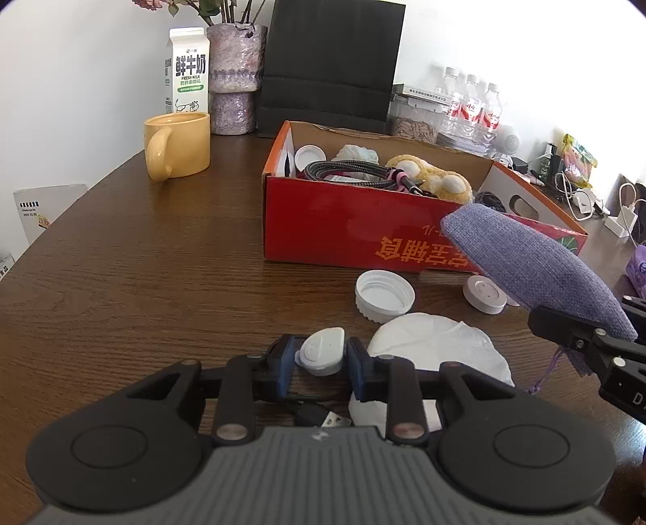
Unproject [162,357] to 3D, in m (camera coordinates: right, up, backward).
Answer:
(-0.092, -0.051, -0.153)

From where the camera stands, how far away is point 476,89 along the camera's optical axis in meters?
0.572

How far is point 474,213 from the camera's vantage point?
173 millimetres

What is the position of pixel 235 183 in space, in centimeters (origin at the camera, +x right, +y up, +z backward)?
(-10.5, 10.7, -35.3)

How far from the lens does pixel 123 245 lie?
23.1 cm

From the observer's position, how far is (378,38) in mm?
445

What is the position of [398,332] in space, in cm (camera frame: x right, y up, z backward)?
(4.6, -3.8, -17.4)

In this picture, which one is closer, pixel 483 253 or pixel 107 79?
pixel 483 253

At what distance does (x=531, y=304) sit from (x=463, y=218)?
0.228 feet

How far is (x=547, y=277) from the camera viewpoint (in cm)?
13.7

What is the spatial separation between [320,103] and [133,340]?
534mm

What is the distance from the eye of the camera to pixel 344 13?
0.419 m

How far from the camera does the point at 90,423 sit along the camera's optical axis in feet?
0.162

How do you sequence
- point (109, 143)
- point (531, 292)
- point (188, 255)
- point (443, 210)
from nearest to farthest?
point (531, 292)
point (443, 210)
point (188, 255)
point (109, 143)

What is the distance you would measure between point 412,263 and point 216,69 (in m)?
0.512

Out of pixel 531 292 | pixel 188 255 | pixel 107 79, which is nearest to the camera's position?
pixel 531 292

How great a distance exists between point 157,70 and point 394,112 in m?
0.567

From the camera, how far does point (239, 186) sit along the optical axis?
34.6 centimetres

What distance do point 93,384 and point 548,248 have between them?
275 millimetres

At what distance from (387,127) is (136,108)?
2.020ft

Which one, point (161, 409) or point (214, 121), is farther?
point (214, 121)

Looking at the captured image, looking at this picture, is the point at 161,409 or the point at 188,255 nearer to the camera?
the point at 161,409

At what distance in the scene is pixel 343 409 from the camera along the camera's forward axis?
0.470 ft
